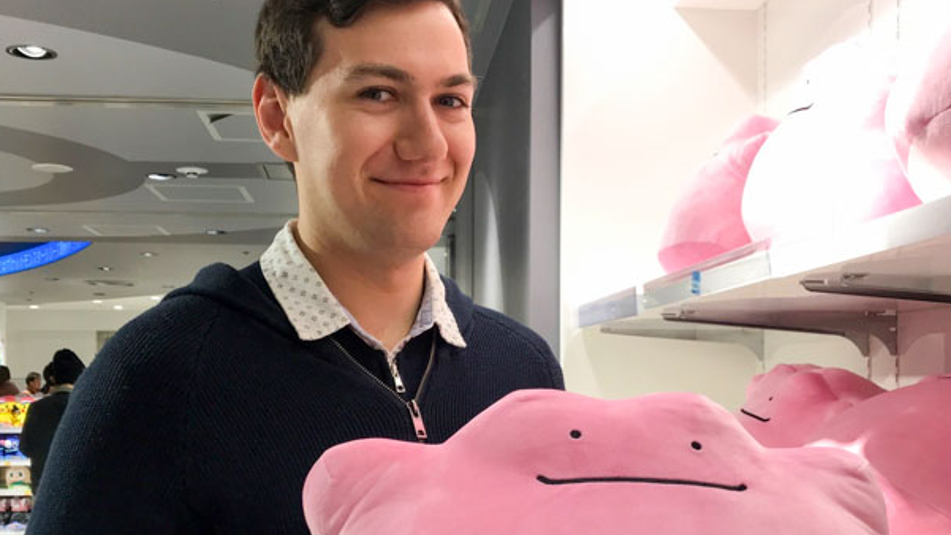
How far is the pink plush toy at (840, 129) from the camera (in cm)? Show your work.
Opposite edges: (840, 46), (840, 227)
Physical size ≈ 23.0 cm
Size in the image = 227 − 46 = 181 px
Focal length ≈ 930 px
Depth = focal length × physical size ÷ size in the image = 930 × 23.0 ÷ 181 = 118.2 cm
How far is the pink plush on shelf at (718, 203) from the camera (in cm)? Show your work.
Opposite edges: (778, 120), (664, 272)
Physical size ≈ 32.2 cm
Size in the image = √((778 − 664)² + (272 − 120)²) = 190 px
Depth = focal length × physical size ÷ size in the image = 930 × 32.2 ÷ 190 = 157.6 cm
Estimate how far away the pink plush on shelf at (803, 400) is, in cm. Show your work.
Opposite edges: (756, 439), (854, 372)
Physical size ≈ 17.1 cm
Size in the image = √((854 − 756)² + (439 − 372)²) = 119 px
Depth = focal length × physical size ÷ size in the image = 930 × 17.1 ÷ 119 = 133.6 cm
